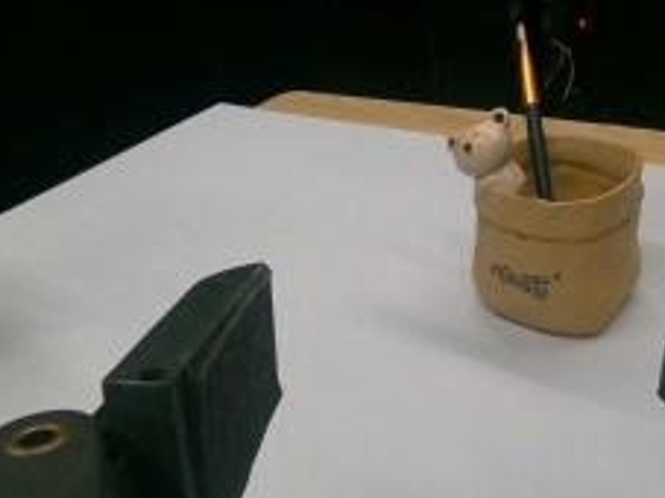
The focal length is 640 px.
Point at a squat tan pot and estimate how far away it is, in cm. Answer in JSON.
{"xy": [558, 241], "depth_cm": 28.1}
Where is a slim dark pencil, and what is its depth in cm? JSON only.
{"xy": [531, 106], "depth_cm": 31.9}
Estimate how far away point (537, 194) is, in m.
0.319
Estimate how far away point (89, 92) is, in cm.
97.0
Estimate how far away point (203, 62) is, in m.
1.123
